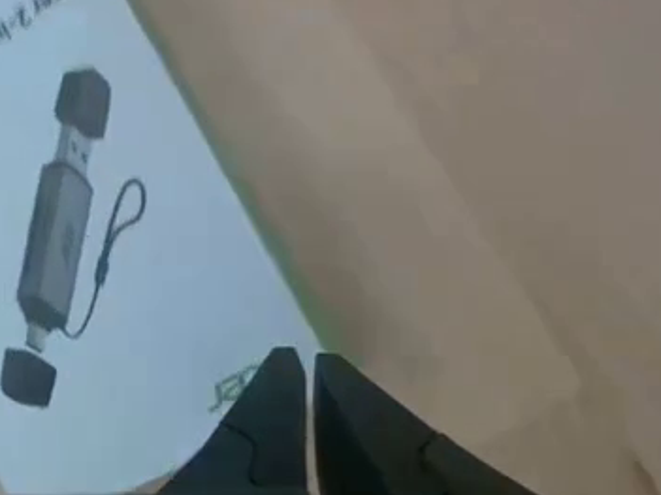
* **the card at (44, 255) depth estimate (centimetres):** 13
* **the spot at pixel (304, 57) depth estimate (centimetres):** 14
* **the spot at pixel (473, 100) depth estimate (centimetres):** 14
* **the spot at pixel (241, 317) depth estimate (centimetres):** 13
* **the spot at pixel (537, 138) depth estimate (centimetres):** 14
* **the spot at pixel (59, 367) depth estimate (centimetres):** 13
